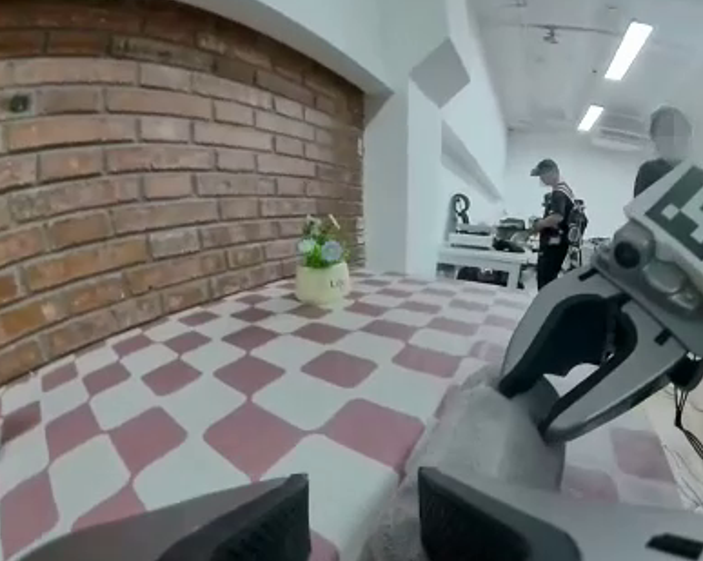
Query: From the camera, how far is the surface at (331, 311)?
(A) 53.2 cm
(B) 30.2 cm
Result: A
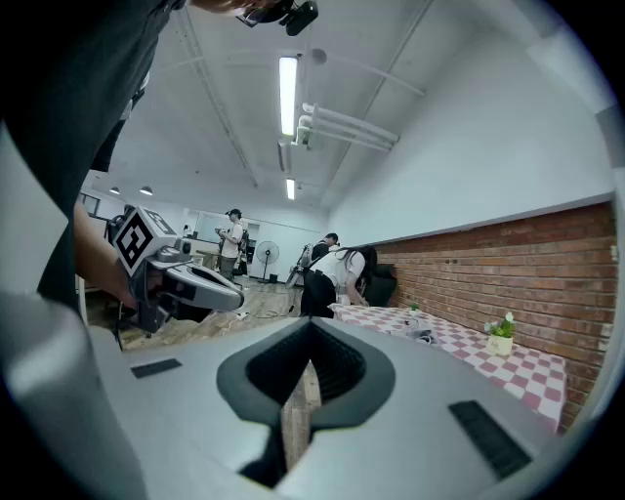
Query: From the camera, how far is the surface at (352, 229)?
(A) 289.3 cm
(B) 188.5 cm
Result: A
